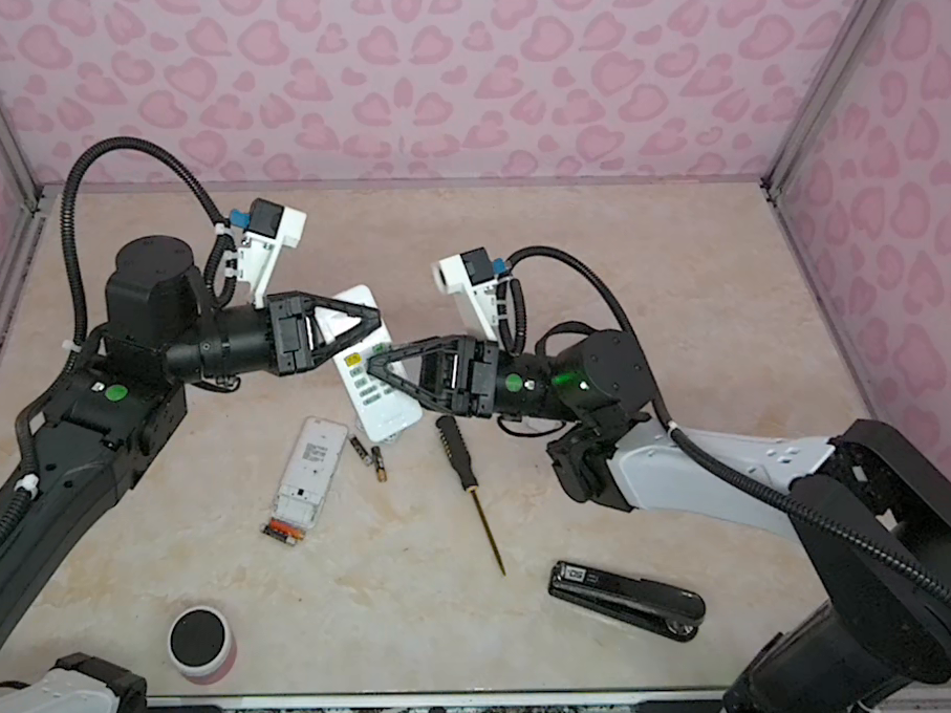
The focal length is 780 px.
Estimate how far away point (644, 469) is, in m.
0.626
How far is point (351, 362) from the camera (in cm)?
67.4
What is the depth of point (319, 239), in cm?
116.2
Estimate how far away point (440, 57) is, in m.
1.090
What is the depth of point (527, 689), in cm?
78.7
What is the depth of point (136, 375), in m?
0.584
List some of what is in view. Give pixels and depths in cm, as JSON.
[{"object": "white remote control", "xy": [316, 455], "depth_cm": 92.3}, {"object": "pink black tape roll", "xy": [200, 643], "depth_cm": 76.6}, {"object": "black stapler", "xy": [673, 612], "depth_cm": 79.4}]
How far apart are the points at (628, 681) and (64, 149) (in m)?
1.024
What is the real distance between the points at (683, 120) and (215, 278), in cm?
84.8
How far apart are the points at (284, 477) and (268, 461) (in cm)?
3.1
